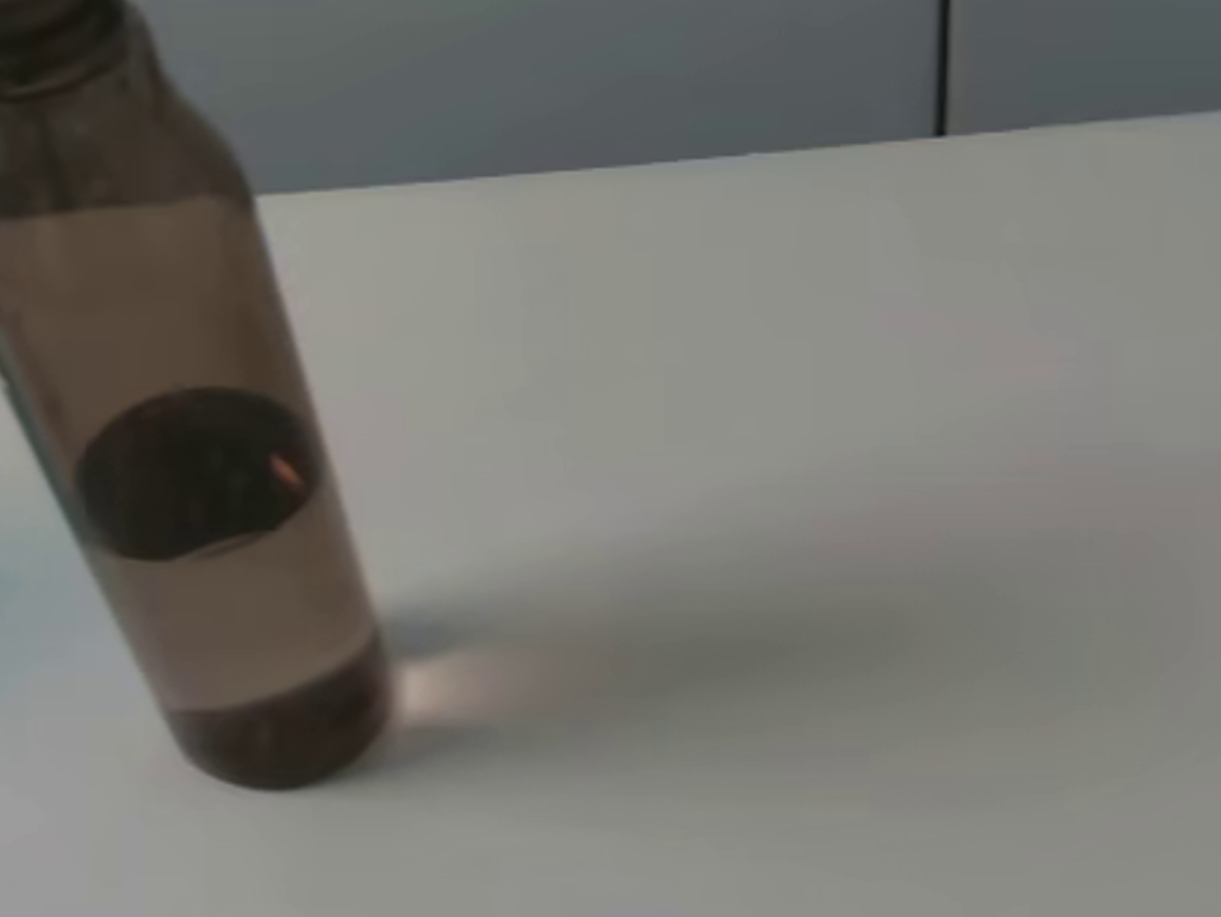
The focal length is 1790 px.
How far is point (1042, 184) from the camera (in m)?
0.618
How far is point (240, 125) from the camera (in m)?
0.750
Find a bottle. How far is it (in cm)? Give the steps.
Location: (151, 328)
Edges: (19, 414), (274, 291)
Size in the image = sqrt((274 - 19)**2 + (414 - 291)**2) = 283 px
True size ~ 5.7 cm
Depth = focal length * true size / size in the image = 1790 * 5.7 / 283 = 36.1 cm
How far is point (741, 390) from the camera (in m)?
0.554
